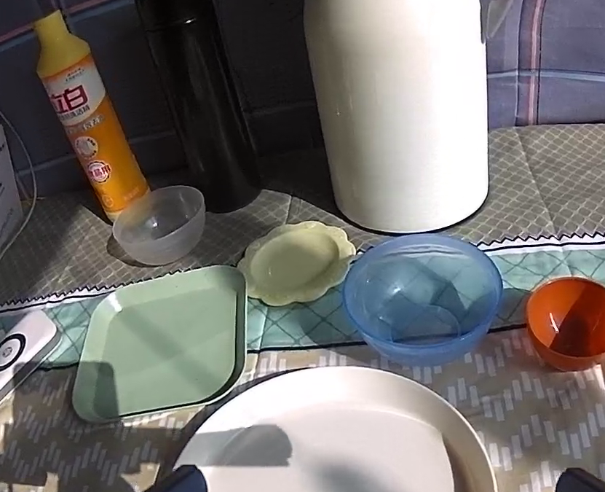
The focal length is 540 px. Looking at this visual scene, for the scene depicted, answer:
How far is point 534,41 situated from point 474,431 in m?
0.423

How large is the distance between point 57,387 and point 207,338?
5.49 inches

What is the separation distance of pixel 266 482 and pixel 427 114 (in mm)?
287

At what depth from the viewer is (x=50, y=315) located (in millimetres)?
482

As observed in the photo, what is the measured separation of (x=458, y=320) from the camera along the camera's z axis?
0.373 m

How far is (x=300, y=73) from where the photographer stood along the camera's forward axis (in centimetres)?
55.3

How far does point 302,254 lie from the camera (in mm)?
463

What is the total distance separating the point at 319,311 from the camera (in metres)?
0.409

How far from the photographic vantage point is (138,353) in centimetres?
41.4

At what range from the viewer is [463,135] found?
421 mm

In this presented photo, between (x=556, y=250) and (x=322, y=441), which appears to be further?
(x=556, y=250)

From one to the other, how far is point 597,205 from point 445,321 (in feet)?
0.627

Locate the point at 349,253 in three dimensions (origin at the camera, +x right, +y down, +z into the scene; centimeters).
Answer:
(3.8, 0.6, 44.4)

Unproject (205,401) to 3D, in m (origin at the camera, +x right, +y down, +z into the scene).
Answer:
(-0.069, 0.105, 0.363)

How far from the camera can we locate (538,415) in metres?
0.297

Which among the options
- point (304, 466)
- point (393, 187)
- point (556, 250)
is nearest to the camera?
point (304, 466)

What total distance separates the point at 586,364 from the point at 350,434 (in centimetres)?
15.4

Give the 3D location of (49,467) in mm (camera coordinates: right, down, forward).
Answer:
(-193, 152, 346)

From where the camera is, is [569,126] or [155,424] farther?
[569,126]

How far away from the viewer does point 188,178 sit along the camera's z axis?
61.2 cm

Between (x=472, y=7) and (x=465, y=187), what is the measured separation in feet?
0.511

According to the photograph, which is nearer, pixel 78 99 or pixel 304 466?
pixel 304 466

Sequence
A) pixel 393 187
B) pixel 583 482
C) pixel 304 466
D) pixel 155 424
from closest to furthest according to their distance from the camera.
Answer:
pixel 583 482
pixel 304 466
pixel 155 424
pixel 393 187
